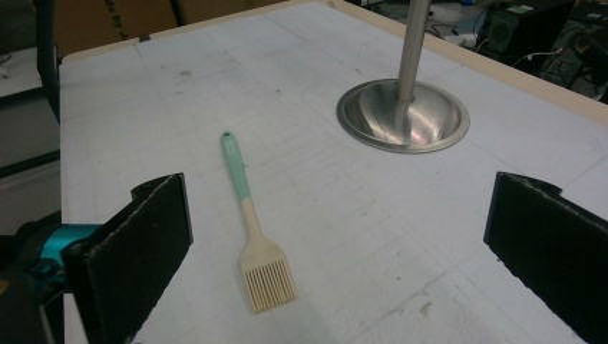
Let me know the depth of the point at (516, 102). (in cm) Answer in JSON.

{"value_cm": 36}

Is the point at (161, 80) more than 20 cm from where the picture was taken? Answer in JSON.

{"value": true}

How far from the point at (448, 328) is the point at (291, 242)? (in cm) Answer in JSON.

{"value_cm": 12}

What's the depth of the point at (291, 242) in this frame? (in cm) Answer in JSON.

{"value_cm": 24}

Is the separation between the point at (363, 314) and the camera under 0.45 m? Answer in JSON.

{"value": true}

